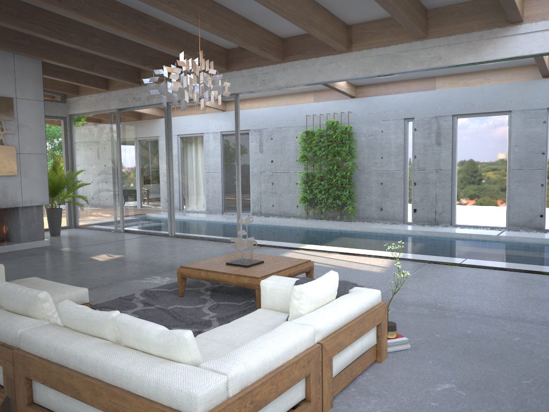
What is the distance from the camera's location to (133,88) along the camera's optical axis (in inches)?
393

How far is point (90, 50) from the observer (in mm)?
7555

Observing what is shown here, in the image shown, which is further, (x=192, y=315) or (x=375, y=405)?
(x=192, y=315)

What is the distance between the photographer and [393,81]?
11291mm

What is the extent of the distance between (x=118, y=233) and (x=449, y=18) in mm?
7740

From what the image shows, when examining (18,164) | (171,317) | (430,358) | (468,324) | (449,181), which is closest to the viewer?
(430,358)

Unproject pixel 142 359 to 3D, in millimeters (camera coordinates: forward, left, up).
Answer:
(2174, 604, -702)

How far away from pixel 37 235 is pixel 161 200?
2426 mm

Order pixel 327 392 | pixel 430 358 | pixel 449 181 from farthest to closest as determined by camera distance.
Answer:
pixel 449 181, pixel 430 358, pixel 327 392

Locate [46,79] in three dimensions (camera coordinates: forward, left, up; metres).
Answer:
(10.43, 4.99, 2.78)

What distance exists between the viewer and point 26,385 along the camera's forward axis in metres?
2.55

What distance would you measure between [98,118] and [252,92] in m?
4.36

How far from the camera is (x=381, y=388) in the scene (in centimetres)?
300

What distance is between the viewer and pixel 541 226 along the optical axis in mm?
9689

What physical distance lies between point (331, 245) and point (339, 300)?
5.76m

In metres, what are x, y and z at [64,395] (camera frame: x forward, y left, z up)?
(2.39, 1.06, -0.95)

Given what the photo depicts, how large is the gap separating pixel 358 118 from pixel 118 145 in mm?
5718

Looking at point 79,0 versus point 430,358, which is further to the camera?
point 79,0

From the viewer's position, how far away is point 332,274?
3.25 meters

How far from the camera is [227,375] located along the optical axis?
205 cm

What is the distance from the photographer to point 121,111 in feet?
34.4

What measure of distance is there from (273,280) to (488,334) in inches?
72.3
